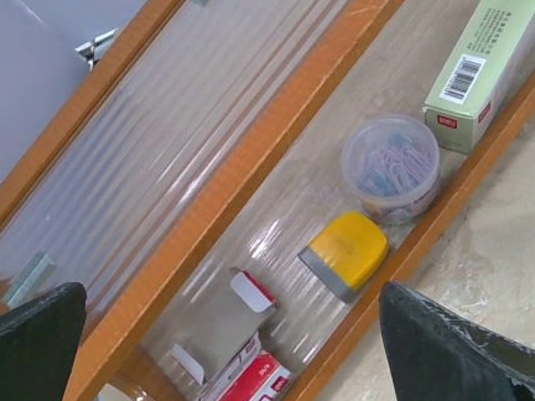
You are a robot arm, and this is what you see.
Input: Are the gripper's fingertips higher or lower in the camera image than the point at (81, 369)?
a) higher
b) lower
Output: a
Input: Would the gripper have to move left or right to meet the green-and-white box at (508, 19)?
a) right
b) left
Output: a
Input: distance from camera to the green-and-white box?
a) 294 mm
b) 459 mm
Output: a
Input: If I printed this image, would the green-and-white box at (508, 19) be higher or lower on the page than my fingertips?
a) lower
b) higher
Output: b
